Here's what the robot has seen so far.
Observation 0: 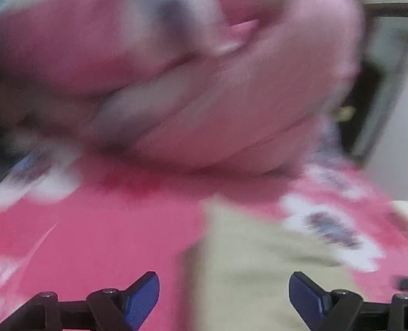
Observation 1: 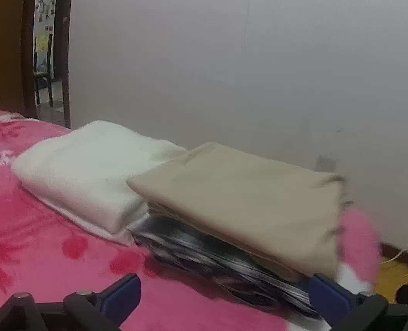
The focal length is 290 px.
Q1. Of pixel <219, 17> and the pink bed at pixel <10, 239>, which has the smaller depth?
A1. The pink bed at pixel <10, 239>.

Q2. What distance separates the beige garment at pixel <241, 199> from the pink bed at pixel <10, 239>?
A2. ~34.7 centimeters.

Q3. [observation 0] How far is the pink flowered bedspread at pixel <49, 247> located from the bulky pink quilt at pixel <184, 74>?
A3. ~31.2 centimeters.

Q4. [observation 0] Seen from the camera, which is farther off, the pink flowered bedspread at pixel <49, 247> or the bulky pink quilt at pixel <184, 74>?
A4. The bulky pink quilt.

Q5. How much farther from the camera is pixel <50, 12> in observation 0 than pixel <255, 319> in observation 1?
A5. 8.9 centimeters.

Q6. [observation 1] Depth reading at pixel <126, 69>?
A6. ~136.0 centimeters.

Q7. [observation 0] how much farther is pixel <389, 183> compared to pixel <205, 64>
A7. ~136.8 centimeters.

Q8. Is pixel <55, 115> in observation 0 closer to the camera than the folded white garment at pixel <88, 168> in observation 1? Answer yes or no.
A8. No.

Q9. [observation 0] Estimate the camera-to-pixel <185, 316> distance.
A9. ~25.2 centimeters.

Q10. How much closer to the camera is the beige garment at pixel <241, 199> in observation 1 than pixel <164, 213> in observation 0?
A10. 13.2 centimeters.

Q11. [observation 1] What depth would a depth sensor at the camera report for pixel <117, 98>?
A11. ~145.0 centimeters.

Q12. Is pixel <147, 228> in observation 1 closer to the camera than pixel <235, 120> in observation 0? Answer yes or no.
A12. Yes.

